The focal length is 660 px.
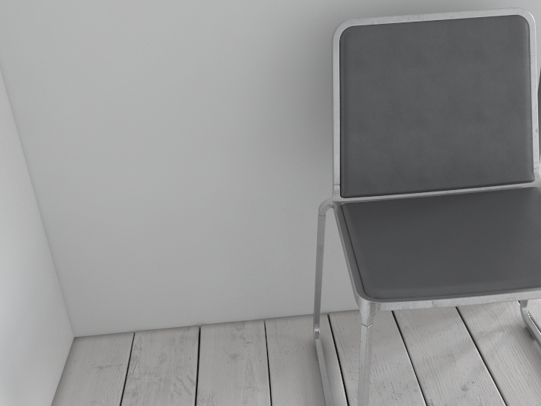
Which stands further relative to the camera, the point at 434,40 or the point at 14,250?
the point at 14,250

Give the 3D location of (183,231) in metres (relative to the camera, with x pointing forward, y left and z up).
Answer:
(1.65, 0.21, -0.07)

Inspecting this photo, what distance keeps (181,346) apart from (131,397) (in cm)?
20

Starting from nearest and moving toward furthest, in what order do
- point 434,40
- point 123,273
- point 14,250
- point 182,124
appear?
point 434,40
point 14,250
point 182,124
point 123,273

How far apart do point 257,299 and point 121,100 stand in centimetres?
62

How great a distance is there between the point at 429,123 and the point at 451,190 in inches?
6.1

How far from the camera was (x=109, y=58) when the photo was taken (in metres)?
1.45

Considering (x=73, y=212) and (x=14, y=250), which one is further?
(x=73, y=212)

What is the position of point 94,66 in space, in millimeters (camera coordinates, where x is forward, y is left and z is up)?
(1458, 379, 293)

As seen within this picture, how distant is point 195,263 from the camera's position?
1.69m

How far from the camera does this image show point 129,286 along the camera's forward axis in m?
1.72

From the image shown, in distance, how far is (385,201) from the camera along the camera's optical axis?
138 cm

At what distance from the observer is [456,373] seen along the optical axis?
1528 mm

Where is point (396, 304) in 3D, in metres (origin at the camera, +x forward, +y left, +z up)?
(1.04, -0.20, -0.16)

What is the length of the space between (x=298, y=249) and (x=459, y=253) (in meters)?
0.60

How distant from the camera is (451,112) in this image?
4.49 feet

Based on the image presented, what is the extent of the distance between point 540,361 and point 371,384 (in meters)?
0.41

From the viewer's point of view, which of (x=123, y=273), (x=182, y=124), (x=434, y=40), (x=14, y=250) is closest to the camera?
(x=434, y=40)

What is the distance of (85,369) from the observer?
1657mm

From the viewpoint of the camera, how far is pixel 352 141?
1.38m

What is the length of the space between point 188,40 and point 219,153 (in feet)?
0.87

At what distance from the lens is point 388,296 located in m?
1.05
